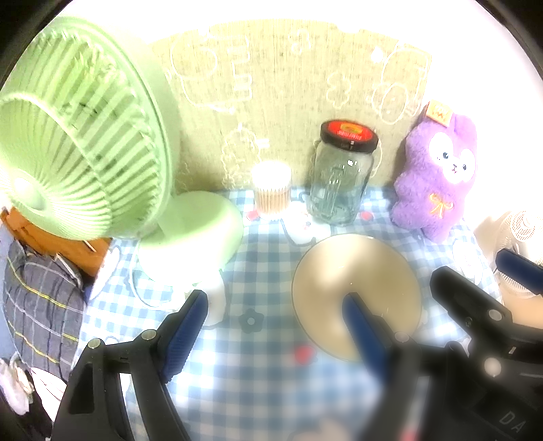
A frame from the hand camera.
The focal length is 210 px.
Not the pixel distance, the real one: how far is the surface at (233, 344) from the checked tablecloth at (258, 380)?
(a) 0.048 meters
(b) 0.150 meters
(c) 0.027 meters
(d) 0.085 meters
(a) 0.048 meters
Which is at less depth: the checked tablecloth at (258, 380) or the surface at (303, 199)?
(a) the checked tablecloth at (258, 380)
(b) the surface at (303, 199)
(a) the checked tablecloth at (258, 380)
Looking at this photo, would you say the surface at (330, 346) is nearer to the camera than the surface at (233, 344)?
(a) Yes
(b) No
(a) Yes
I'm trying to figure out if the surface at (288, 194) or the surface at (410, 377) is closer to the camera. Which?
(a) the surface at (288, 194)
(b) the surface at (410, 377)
(b) the surface at (410, 377)
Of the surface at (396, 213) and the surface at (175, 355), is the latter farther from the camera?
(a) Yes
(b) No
(b) No
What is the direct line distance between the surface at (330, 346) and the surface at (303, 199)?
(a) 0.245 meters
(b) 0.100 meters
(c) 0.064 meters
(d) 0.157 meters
(a) 0.245 meters
